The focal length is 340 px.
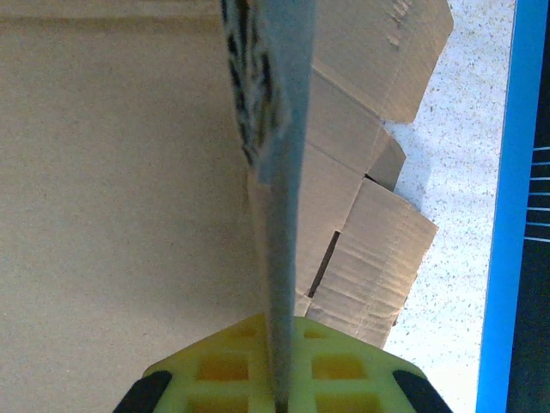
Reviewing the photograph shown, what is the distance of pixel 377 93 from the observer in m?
0.299

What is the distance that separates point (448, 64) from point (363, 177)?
161 mm

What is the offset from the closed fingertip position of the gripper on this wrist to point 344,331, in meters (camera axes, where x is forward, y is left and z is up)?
(0.199, -0.058, -0.071)

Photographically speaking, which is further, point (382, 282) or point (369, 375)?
point (382, 282)

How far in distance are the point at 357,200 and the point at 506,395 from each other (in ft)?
1.136

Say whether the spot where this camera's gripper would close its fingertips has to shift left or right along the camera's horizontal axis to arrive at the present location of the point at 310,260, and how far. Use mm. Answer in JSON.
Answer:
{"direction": "right", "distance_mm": 27}

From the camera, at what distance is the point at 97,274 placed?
0.707 feet

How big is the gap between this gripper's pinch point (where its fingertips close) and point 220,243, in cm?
16.1

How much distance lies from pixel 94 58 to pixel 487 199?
0.395 meters

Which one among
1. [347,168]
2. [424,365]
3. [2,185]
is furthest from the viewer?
[424,365]

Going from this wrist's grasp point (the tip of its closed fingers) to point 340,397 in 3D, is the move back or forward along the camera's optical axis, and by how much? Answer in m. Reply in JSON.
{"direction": "back", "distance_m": 0.034}

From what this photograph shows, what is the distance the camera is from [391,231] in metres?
0.302

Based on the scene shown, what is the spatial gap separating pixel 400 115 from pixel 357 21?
90 millimetres

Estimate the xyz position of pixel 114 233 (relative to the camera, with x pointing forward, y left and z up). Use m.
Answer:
(0.219, 0.106, -0.015)

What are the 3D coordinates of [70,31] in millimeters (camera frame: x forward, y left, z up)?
(203, 125, 109)

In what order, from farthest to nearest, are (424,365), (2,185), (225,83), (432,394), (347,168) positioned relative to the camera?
(424,365)
(347,168)
(225,83)
(2,185)
(432,394)

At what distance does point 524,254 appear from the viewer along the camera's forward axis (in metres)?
0.410

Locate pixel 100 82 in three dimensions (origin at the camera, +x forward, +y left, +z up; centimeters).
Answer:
(21.1, 11.1, 8.1)

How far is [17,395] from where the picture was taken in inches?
7.98

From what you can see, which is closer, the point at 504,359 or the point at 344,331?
the point at 344,331

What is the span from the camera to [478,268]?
1.222 ft

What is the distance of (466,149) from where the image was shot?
35.4cm

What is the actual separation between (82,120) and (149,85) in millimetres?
47

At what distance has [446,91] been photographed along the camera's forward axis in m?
0.338

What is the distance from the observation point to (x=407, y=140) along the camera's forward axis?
32.1 centimetres

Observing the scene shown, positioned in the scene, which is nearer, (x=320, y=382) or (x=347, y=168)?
(x=320, y=382)

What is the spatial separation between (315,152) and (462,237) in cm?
20.3
